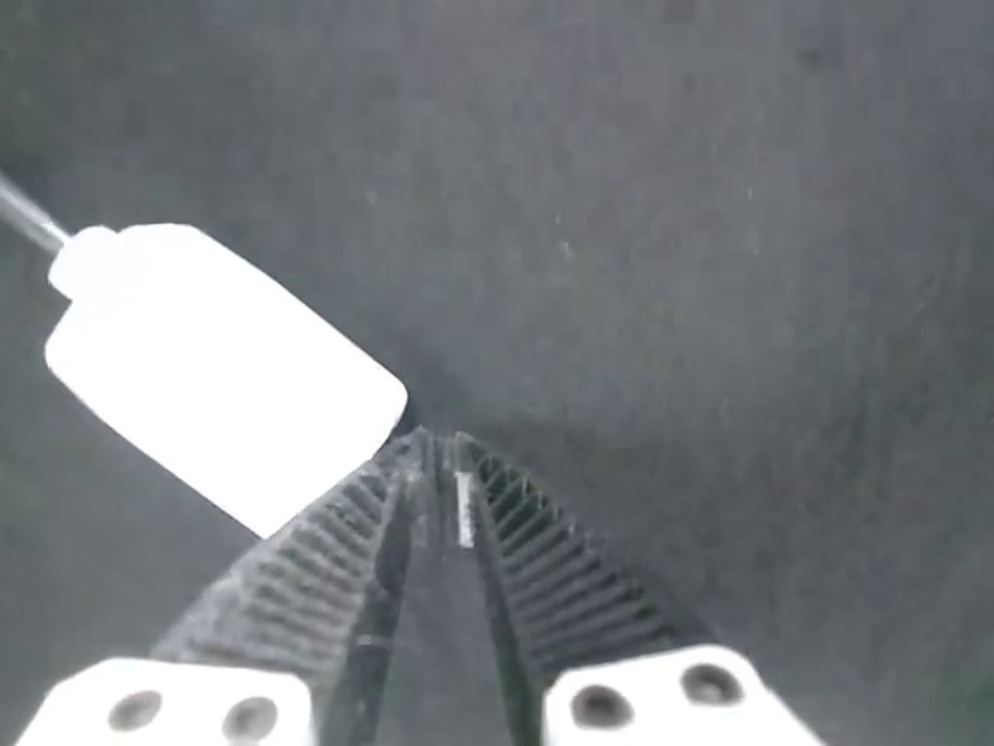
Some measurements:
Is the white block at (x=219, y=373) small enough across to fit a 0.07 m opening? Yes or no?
yes
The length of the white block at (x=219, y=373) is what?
Looks like 0.060 m.
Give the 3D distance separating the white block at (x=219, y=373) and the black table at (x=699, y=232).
It's about 0.083 m.
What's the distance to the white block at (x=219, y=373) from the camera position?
0.117 m, roughly.
